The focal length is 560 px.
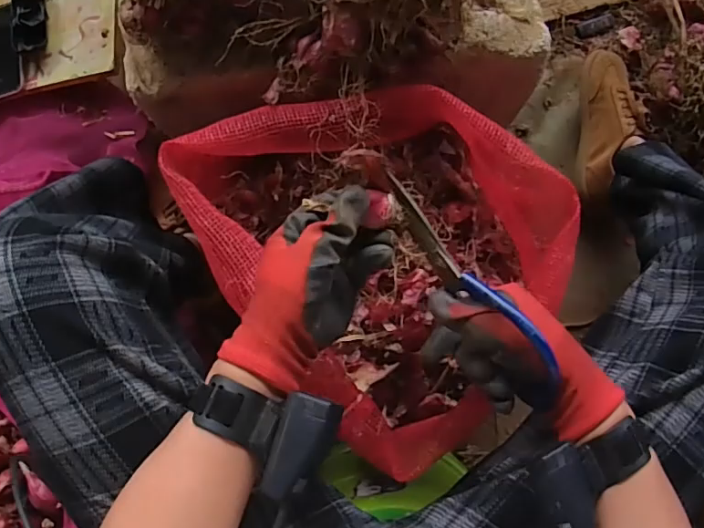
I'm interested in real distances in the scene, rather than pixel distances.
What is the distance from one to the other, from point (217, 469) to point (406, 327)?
0.23m

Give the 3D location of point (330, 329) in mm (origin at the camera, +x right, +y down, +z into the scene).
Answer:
(-15, 47, 399)

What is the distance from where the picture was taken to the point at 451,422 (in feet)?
1.51

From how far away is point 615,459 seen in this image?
0.33 m

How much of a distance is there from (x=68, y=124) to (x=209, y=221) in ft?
1.20

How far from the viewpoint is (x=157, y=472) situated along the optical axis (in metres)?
0.32

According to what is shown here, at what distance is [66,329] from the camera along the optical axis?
332 millimetres

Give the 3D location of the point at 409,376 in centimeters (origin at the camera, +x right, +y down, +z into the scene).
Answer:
(5.5, 10.4, 51.8)

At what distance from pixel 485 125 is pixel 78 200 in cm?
38.6

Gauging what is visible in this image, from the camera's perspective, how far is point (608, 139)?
2.363 ft

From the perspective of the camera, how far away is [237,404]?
1.098 ft

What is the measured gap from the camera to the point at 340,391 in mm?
455

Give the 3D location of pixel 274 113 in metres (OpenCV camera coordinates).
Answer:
(-0.064, -0.133, 0.479)

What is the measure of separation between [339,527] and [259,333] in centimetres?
17.8

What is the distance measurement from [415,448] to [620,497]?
0.590ft

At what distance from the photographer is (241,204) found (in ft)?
1.87

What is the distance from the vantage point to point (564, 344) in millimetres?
364
